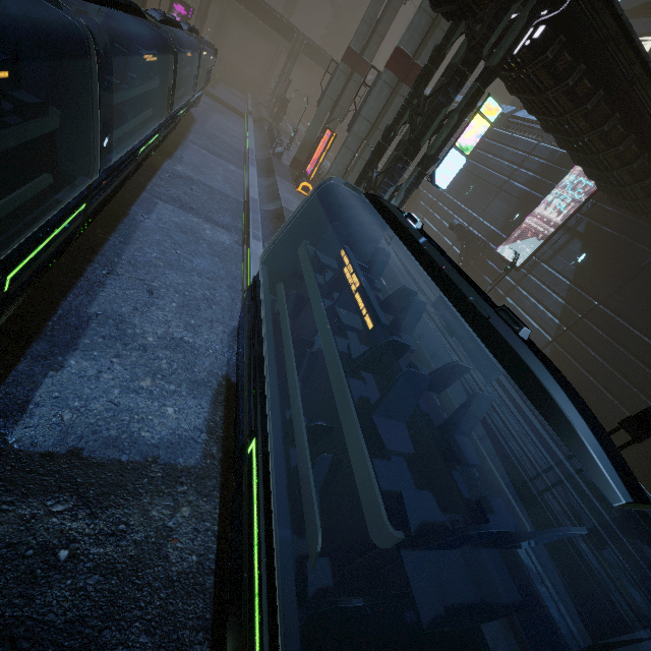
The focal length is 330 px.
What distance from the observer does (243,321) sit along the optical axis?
8219 mm

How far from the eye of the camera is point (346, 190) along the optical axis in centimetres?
744

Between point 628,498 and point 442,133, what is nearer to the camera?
point 628,498

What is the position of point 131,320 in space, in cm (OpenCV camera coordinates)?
(-535, -13, 899)

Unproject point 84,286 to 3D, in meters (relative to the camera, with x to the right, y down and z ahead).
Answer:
(-6.66, -1.08, 9.01)

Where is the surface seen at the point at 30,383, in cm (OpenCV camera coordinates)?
(-589, 117, 649)

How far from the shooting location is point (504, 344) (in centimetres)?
325

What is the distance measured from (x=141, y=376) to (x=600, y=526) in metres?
15.0

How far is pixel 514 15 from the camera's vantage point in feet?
36.9

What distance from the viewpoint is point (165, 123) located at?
47.5ft

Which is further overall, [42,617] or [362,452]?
[42,617]

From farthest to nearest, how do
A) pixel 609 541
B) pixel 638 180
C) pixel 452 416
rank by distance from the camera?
pixel 638 180, pixel 609 541, pixel 452 416

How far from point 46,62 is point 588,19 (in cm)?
1417

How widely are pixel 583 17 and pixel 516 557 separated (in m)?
15.1

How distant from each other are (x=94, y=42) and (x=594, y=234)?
22.9 m

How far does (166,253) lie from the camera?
12148mm

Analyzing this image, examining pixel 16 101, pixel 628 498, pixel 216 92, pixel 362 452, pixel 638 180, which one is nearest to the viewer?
pixel 628 498

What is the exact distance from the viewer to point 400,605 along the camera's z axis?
15.0 feet

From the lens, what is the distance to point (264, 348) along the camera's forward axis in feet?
19.5

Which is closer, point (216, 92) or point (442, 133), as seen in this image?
point (442, 133)

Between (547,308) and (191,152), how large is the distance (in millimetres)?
25046

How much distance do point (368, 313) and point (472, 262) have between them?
2448 centimetres

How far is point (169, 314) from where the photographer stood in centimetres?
993
